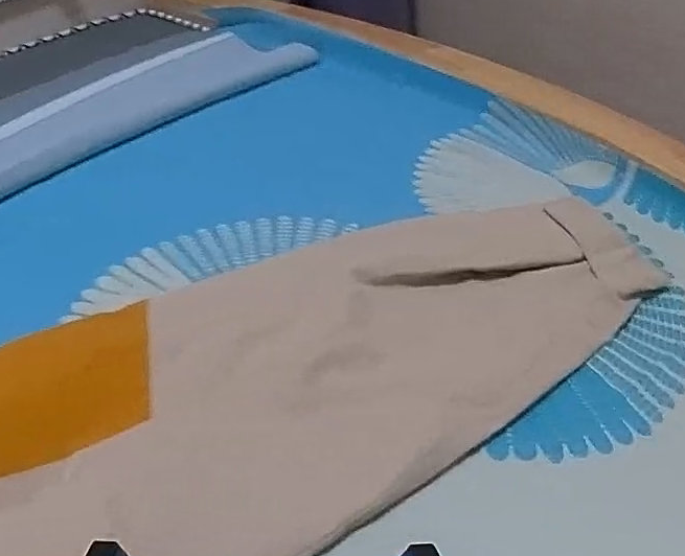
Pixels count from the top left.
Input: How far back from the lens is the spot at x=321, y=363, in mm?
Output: Around 344 millimeters.
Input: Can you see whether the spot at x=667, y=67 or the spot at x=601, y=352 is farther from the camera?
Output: The spot at x=667, y=67 is deeper.
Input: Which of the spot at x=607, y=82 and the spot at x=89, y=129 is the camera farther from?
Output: My answer is the spot at x=607, y=82.
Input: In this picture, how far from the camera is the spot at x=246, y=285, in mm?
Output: It's 399 millimeters away.
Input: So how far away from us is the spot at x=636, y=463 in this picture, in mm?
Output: Its depth is about 295 millimeters.
